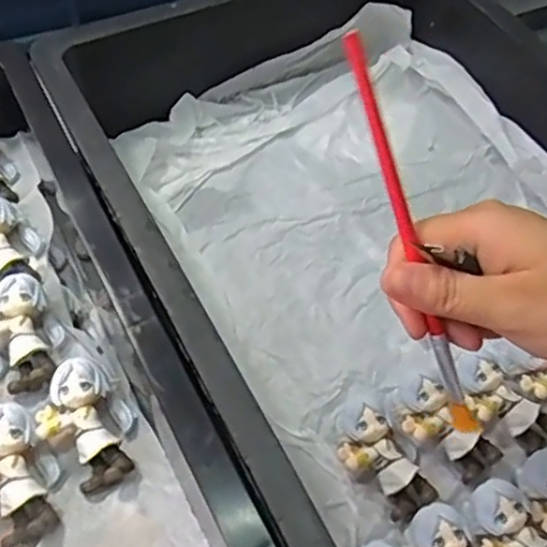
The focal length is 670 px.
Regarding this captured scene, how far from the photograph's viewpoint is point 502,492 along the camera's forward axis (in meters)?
0.336

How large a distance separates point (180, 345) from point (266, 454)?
6.2cm

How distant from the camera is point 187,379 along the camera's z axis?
295 mm

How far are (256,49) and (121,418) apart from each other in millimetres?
297

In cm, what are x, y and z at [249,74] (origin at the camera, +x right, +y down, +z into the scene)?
(-1.9, -15.6, 51.5)

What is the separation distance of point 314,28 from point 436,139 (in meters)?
0.128

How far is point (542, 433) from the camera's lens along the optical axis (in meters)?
0.370

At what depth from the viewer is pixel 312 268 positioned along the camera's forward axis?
1.418 feet

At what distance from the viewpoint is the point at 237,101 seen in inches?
20.37

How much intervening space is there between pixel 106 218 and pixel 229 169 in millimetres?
153

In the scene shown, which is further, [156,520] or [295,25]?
[295,25]

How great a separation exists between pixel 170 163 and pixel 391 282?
263 millimetres

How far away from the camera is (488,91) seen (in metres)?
0.481

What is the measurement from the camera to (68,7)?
20.67 inches

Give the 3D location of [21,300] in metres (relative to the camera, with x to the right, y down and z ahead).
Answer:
(-0.134, 0.014, 0.353)

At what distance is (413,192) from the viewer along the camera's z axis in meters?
0.472

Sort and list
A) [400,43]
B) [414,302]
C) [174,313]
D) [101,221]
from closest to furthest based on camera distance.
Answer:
[414,302] → [174,313] → [101,221] → [400,43]

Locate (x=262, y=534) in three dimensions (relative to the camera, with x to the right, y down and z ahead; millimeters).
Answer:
(-4, 99, 261)

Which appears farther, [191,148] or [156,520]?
[191,148]

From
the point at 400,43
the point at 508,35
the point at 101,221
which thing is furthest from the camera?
the point at 400,43

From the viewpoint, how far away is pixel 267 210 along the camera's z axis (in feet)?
1.487

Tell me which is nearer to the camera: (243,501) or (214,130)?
(243,501)

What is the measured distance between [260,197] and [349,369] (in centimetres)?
13.9
